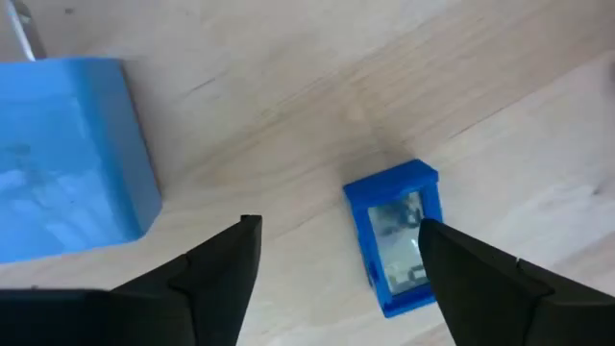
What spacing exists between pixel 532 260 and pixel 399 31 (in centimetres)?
14.2

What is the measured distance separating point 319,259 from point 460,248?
7.5 centimetres

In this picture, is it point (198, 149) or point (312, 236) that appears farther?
point (312, 236)

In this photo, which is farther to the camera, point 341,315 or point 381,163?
point 341,315

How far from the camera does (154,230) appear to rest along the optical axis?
0.126 meters

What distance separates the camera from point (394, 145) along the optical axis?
13.0cm

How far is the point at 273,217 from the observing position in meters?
0.133

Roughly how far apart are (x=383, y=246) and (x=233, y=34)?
102mm

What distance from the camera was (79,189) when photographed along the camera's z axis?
0.086m

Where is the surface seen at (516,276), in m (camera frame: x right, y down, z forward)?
(0.043, 0.021, 0.065)

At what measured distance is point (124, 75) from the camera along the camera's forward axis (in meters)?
0.105

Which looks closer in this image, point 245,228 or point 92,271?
point 245,228

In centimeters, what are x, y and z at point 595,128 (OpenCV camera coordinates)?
(13.1, -2.2, 14.2)

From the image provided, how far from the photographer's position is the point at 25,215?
0.086m

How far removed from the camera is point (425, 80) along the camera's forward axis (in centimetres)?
12.2

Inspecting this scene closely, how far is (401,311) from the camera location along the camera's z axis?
0.139 m

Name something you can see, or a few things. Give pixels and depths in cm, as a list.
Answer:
- light blue plug adapter (67, 173): 8.4 cm
- small flat blue block (394, 252): 13.7 cm

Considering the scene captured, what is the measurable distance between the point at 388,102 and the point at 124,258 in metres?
0.125
